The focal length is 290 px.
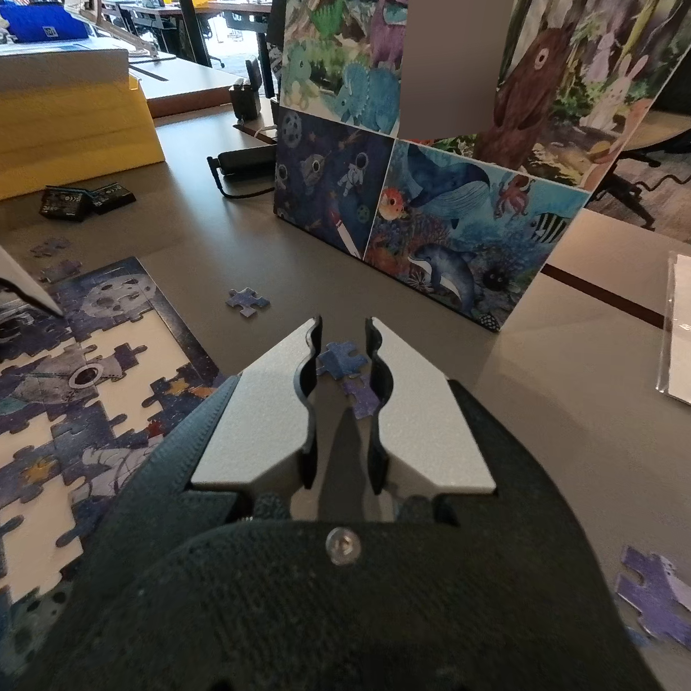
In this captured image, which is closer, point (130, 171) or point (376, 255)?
point (376, 255)

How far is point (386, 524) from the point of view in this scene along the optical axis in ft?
0.175

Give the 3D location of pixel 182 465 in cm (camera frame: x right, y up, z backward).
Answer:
(-3.8, -2.8, -6.7)

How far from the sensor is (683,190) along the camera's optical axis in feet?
6.261

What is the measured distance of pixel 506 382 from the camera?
220mm

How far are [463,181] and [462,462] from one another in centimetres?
22.8

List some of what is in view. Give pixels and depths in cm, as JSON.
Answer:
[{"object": "puzzle", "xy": [112, 336], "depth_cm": 24.6}]

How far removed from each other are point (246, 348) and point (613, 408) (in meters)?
0.277

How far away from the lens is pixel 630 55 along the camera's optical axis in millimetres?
152

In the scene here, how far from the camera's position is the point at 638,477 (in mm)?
177

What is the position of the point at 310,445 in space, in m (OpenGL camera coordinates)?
(-0.009, -0.025, -0.072)

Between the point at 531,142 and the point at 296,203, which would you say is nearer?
the point at 531,142

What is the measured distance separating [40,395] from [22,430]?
0.026 meters

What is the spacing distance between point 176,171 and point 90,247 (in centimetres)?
21.2

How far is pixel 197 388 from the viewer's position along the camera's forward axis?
0.215 metres

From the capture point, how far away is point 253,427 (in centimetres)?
7.6

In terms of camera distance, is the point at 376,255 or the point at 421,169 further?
the point at 376,255

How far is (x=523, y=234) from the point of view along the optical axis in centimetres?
21.0
